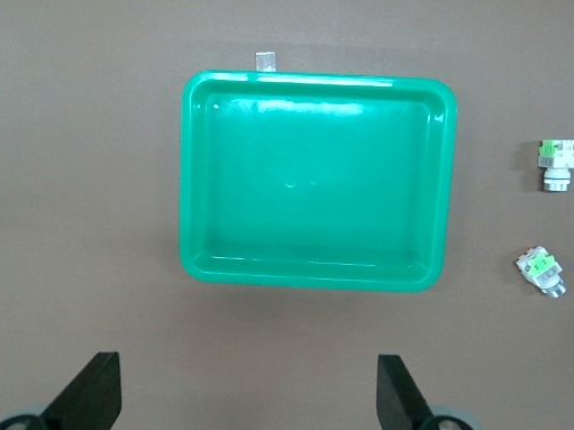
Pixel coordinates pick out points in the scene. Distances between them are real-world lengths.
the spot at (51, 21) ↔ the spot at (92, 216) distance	25 cm.
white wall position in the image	Not in view.
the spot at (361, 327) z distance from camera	60 cm.
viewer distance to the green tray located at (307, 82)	51 cm.
